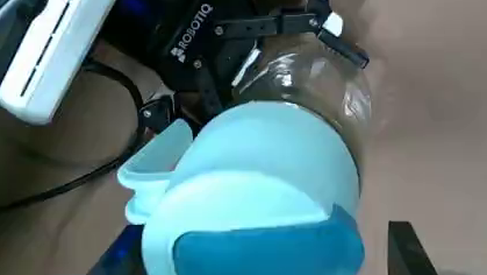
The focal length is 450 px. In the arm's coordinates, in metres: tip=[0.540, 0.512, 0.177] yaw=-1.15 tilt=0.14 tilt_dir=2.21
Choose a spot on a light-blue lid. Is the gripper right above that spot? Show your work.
Light-blue lid: pixel (255, 217)
Spot straight below the gripper: (272, 231)
Gap right in the image ≈ 0.002 m
Gap up in the image ≈ 0.021 m
Image right, in the arm's axes = (cos(yaw), sin(yaw)) = (cos(-1.15), sin(-1.15)) = (0.408, -0.913)
Image up, in the arm's axes = (-sin(yaw), cos(yaw)) = (0.913, 0.408)
Move = gap right × image right + gap up × image up = 0.002 × (0.408, -0.913) + 0.021 × (0.913, 0.408) = (0.020, 0.007) m
New position = tip + move = (0.540, 0.512) + (0.020, 0.007) = (0.560, 0.519) m
Distance to move = √(0.020² + 0.007²) = 0.021 m
Lined up (within 0.02 m)? 0.021 ≥ 0.02, so no
